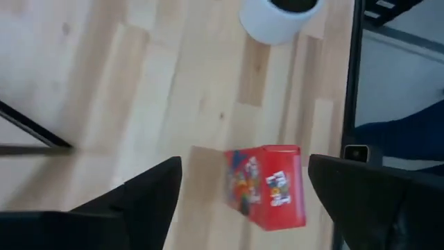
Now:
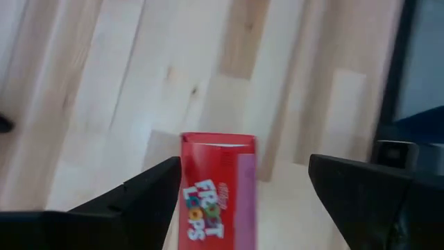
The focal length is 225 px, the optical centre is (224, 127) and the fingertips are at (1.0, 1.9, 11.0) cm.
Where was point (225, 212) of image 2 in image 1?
[290, 189]
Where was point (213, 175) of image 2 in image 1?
[282, 170]
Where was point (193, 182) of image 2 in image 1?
[272, 173]
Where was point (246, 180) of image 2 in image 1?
[298, 172]
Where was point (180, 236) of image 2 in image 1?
[263, 206]
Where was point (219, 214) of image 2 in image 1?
[287, 190]
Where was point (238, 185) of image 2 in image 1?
[295, 174]
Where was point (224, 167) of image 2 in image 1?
[287, 163]
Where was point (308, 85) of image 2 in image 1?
[299, 109]
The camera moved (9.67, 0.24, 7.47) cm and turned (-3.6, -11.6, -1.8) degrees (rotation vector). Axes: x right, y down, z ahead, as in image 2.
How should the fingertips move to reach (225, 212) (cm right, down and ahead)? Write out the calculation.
Same point in image 1: (290, 189)
Lens distortion: small
Without the rotation = (290, 189) rotated by (3.6, 11.6, 1.8) degrees = (340, 181)
Shift in x = 340 - 225 = 115 px
Pixels from centre = 340 - 224 = 116 px
Depth = (focal length * move right - pixels from centre * move ahead) / shift = (225 * 9.67 - 116 * 7.47) / 115 = (2175.75 - 866.52) / 115 = 1309.23 / 115 = 11.4 cm
Right of the camera = (x - centre x) * depth / focal length = (225 - 224) * 11.4 / 225 = 0.1 cm
Down from the camera = (y - centre y) * depth / focal length = (212 - 127) * 11.4 / 225 = 4.3 cm
Offset = (right, down, depth) - fingertips = (0.1, 4.3, 11.4) - (1.0, 1.9, 11.0) = (-0.9, 2.4, 0.4) cm
Would closing now pinch that exact spot? no
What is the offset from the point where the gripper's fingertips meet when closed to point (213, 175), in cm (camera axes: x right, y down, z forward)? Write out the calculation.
Same point in image 1: (282, 170)
Lens distortion: small
Without the rotation = (282, 170) rotated by (3.6, 11.6, 1.8) degrees = (332, 161)
Shift in x = 332 - 213 = 119 px
Pixels from centre = 332 - 224 = 108 px
Depth = (focal length * move right - pixels from centre * move ahead) / shift = (225 * 9.67 - 108 * 7.47) / 119 = (2175.75 - 806.76) / 119 = 1368.99 / 119 = 11.5 cm
Right of the camera = (x - centre x) * depth / focal length = (213 - 224) * 11.5 / 225 = -0.6 cm
Down from the camera = (y - centre y) * depth / focal length = (175 - 127) * 11.5 / 225 = 2.5 cm
Offset = (right, down, depth) - fingertips = (-0.6, 2.5, 11.5) - (1.0, 1.9, 11.0) = (-1.6, 0.6, 0.5) cm
Would closing now pinch that exact spot? yes
